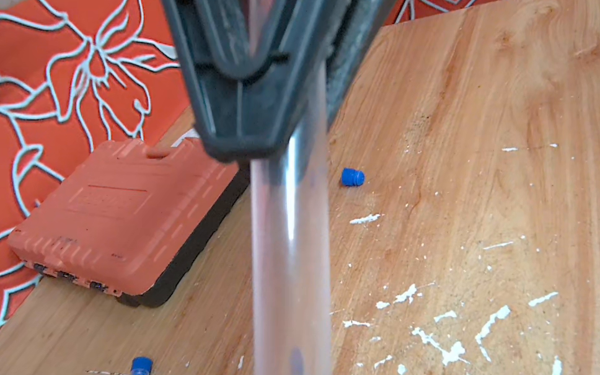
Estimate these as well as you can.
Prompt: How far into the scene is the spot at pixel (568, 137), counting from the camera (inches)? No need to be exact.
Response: Roughly 14 in from the viewpoint.

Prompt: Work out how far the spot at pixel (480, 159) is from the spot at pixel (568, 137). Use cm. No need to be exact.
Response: Estimated: 7 cm.

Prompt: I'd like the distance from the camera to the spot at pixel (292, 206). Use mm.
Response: Close to 82 mm.

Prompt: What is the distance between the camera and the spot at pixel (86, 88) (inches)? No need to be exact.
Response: About 25 in from the camera.

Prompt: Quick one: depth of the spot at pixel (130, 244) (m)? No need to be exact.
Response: It's 0.40 m away.

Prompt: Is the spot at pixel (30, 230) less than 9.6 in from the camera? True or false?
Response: false

